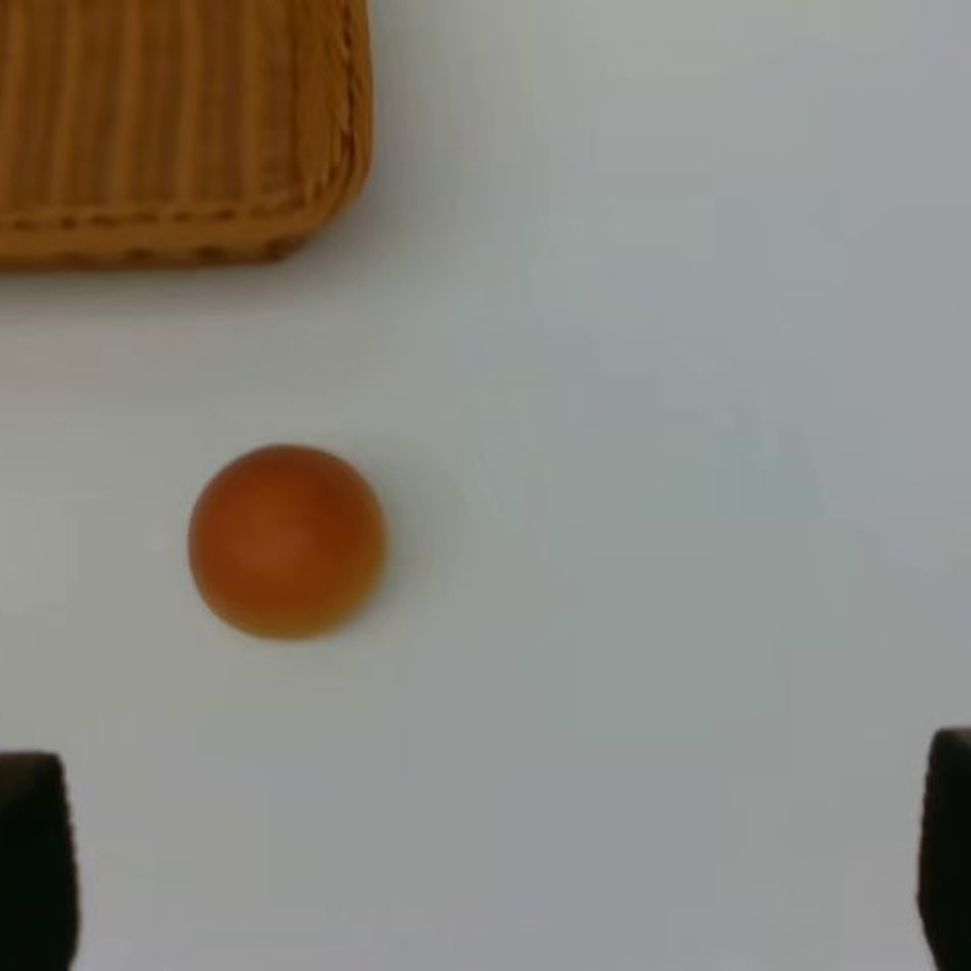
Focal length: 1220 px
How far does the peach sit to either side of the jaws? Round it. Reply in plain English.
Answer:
Just about 5 cm to the left.
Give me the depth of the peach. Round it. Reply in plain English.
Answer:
The peach sits about 38 cm away.
